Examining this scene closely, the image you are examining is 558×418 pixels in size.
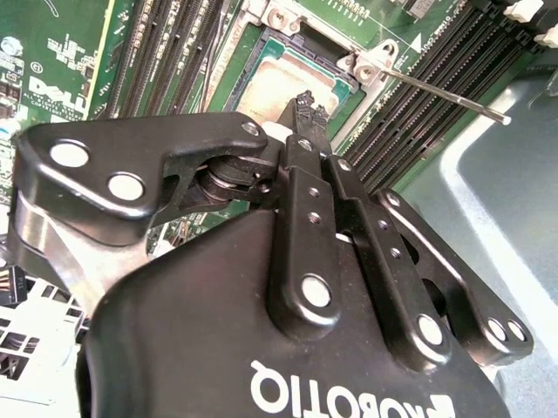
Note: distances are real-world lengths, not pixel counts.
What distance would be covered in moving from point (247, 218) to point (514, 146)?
0.15 m

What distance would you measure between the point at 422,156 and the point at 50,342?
0.26m

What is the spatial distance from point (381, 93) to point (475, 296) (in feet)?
0.37

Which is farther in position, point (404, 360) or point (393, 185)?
point (393, 185)

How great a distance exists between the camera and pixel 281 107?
6.45 inches

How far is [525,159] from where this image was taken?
0.15 metres

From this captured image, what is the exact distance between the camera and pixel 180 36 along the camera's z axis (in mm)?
149

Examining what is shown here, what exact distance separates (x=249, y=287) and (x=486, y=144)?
0.16 meters

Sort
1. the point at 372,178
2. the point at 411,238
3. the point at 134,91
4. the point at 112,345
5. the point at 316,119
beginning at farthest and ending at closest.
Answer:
the point at 372,178, the point at 134,91, the point at 316,119, the point at 411,238, the point at 112,345

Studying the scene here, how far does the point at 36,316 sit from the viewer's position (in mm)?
229

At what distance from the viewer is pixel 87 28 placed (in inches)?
5.78

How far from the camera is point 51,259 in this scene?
0.06 m

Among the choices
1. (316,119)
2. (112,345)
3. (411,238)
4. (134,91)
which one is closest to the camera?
(112,345)

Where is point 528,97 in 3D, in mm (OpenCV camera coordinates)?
(117, -51, 160)

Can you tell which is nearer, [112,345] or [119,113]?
[112,345]

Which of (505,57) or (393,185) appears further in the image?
(393,185)

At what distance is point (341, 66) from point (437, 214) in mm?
90

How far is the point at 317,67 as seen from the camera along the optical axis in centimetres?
15.3

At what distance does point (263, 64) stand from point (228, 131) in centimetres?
7.3

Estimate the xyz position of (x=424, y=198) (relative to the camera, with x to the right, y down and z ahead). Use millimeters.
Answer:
(81, -5, 191)

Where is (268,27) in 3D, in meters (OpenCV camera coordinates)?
(-0.004, -0.076, 0.145)

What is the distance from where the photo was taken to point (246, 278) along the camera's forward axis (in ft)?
0.20

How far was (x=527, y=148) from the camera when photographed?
0.501 ft
